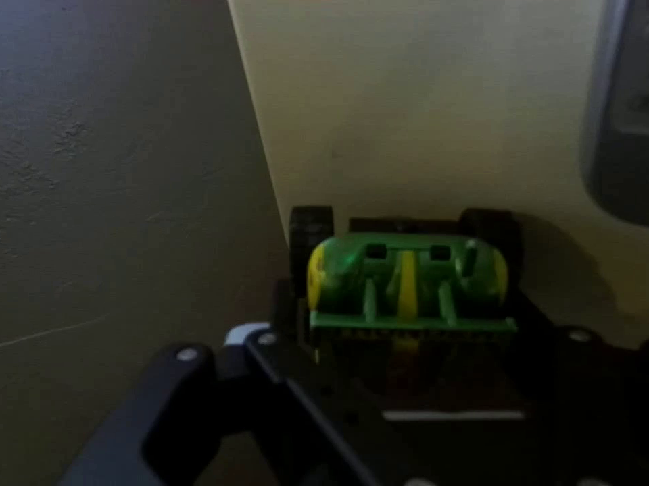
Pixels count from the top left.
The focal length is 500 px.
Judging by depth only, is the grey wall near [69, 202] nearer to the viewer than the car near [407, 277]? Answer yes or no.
no
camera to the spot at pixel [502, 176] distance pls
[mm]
148
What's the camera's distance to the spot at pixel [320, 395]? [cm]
9.2
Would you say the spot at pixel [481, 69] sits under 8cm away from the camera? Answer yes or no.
no
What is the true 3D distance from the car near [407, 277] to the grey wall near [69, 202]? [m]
0.202
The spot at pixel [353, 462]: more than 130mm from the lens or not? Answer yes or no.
no
